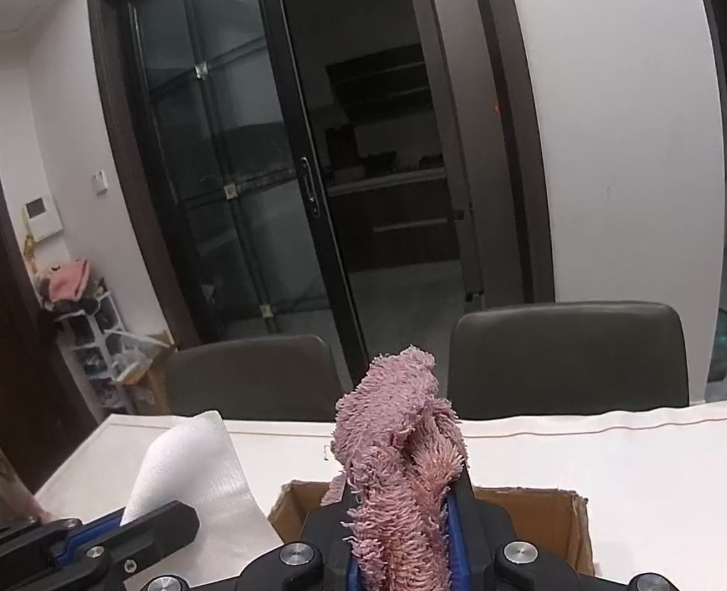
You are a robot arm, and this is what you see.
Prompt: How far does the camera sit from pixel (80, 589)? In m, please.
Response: 0.1 m

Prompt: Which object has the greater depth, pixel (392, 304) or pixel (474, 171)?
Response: Pixel (392, 304)

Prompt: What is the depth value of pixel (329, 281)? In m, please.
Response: 1.6 m

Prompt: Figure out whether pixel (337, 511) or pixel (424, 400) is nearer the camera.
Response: Pixel (337, 511)

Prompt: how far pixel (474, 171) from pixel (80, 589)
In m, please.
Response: 1.5 m

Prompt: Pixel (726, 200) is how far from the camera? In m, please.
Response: 2.5 m

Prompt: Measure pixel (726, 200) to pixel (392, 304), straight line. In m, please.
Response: 2.8 m

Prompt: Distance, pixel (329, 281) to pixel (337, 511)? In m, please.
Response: 1.5 m

